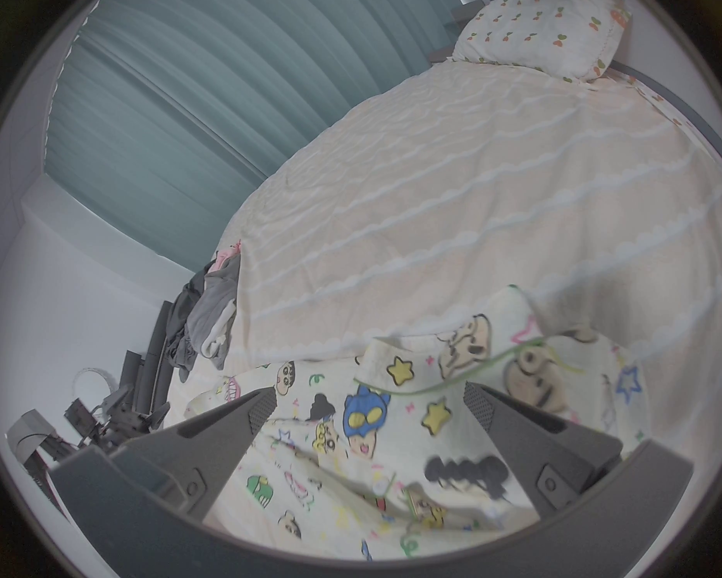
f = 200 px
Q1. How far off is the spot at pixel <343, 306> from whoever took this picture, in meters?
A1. 0.238

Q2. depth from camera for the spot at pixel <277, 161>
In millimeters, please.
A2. 1213

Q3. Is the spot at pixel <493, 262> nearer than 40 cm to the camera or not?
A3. yes

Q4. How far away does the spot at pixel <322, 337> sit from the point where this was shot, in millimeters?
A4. 235

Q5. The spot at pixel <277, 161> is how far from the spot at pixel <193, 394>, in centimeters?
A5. 144.0

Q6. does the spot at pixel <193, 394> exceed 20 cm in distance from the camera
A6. yes

